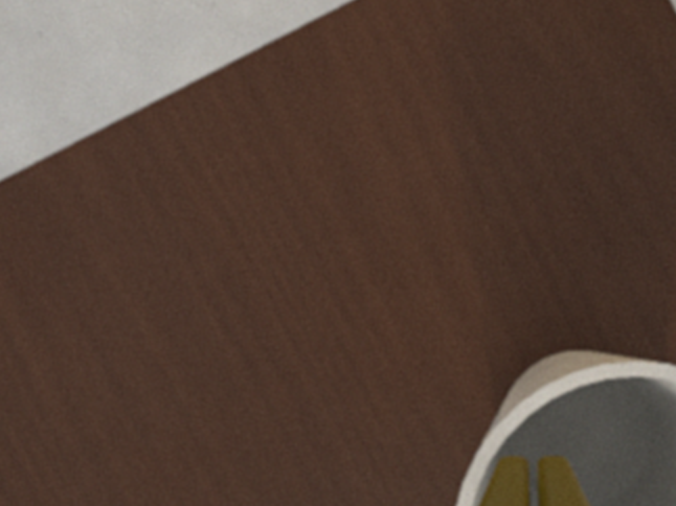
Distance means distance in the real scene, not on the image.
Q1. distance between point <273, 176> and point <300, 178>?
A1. Around 0.9 centimetres.

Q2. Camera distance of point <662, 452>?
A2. Around 25.9 centimetres.

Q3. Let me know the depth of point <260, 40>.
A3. Around 29.4 centimetres.

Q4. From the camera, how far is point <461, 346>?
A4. Around 28.4 centimetres.

